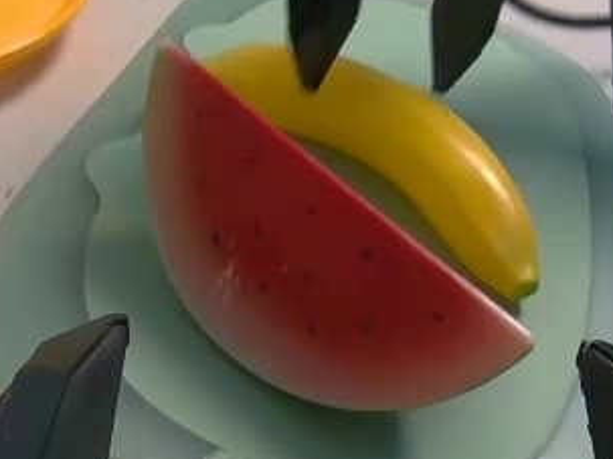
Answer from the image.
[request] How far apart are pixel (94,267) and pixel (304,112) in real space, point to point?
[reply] The distance is about 10.3 centimeters.
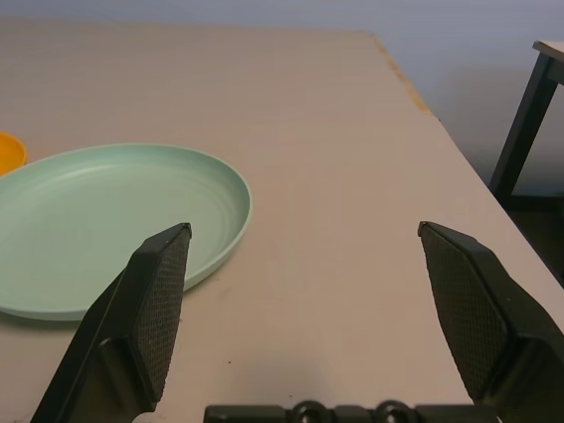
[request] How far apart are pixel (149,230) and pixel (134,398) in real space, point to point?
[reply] The distance is about 19.0 centimeters.
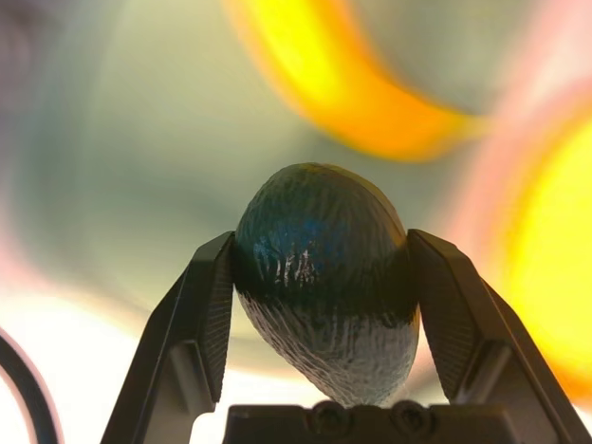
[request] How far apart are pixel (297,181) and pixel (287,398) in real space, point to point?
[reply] The distance is about 14.6 centimeters.
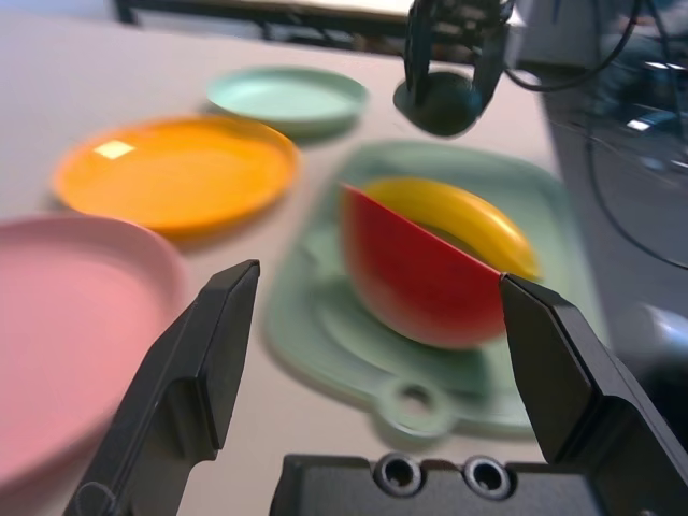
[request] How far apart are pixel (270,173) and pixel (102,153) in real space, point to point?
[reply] The distance is about 14.9 centimeters.
